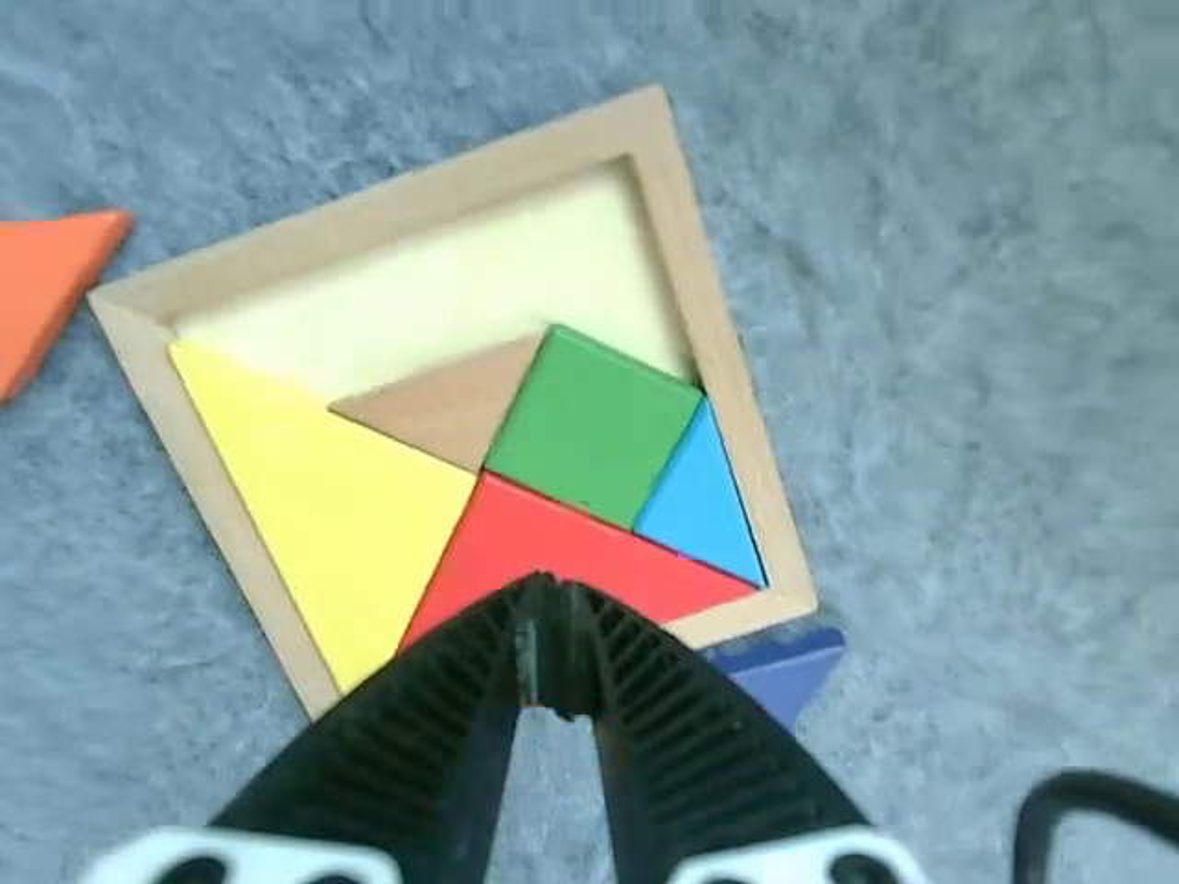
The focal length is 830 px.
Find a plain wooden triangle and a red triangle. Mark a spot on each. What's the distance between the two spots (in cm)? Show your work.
Plain wooden triangle: pixel (448, 409), depth ~ 17.7 cm
Red triangle: pixel (50, 258), depth ~ 16.4 cm
Offset across the image ~ 8.1 cm
Depth offset = 17.7 - 16.4 = 1.3 cm
Total distance = sqrt(offset across the image**2 + depth offset**2) = sqrt(8.1**2 + 1.3**2) = 8.2 cm
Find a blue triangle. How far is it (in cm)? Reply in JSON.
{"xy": [693, 514], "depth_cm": 18.3}
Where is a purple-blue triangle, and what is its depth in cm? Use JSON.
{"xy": [780, 673], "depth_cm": 19.4}
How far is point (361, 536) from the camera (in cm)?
18.1
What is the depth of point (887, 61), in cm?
16.8
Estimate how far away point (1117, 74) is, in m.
0.172
